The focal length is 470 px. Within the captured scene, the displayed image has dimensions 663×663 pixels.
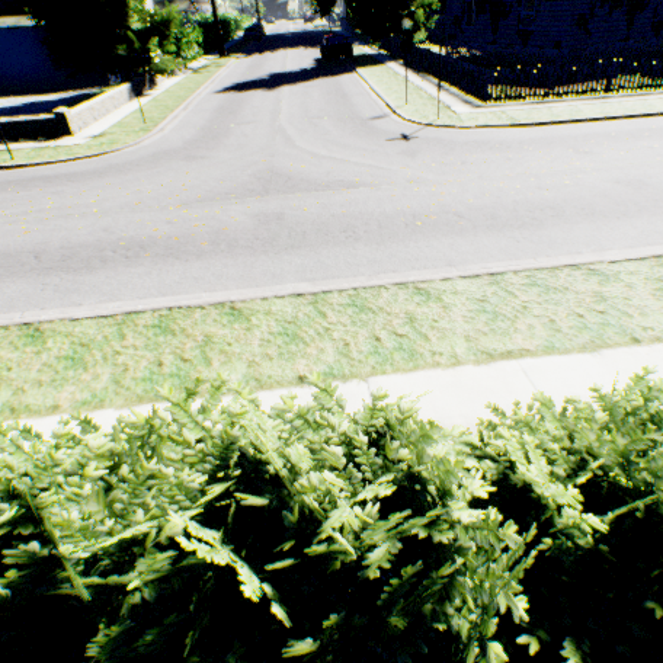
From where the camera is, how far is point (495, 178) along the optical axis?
10.5 metres

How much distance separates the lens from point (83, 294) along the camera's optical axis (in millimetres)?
7647

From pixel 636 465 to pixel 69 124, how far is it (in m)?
19.4

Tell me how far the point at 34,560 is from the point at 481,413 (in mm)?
3748

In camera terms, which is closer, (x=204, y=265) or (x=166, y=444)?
(x=166, y=444)

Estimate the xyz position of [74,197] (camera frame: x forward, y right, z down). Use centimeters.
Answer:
(1147, -622, -331)

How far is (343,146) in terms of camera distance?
13584mm

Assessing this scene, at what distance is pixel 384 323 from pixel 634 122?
528 inches

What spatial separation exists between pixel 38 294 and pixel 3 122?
12828mm

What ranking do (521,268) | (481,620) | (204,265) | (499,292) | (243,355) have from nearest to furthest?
1. (481,620)
2. (243,355)
3. (499,292)
4. (521,268)
5. (204,265)

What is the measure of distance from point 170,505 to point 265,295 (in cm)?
413

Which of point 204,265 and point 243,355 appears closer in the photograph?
point 243,355

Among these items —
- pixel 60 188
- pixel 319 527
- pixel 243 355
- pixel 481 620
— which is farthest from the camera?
pixel 60 188

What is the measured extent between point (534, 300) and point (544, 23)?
2428cm

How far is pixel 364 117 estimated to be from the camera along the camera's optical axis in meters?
16.8

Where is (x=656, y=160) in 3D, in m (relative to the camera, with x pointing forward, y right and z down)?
(10.65, 8.04, -4.22)

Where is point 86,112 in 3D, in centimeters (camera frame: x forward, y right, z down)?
(1785, -944, -850)

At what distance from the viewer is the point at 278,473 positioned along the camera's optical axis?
10.7 ft

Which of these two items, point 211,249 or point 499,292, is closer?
point 499,292

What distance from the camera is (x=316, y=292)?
6.88 metres

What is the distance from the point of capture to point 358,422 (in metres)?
3.41

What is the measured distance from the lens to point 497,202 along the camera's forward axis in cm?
929

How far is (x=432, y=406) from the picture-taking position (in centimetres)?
491
